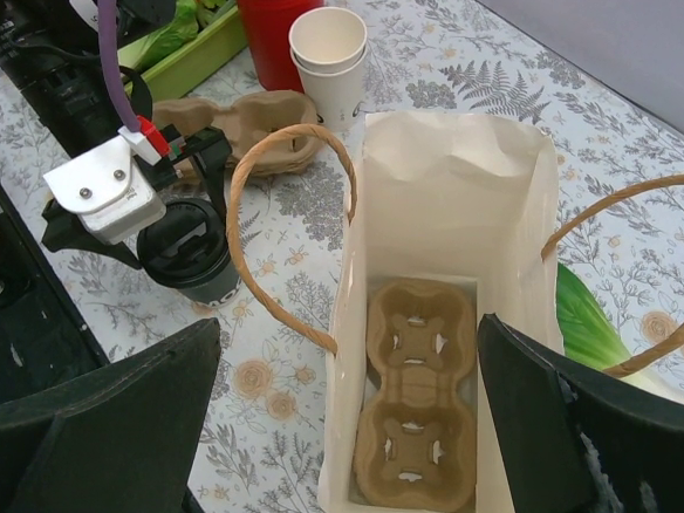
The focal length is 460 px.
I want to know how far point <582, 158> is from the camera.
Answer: about 57.3 cm
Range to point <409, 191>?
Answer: about 32.3 cm
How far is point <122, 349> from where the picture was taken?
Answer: about 50.2 cm
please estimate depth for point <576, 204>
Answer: about 54.5 cm
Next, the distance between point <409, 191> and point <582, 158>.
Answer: about 36.6 cm
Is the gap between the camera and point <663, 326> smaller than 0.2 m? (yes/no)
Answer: no
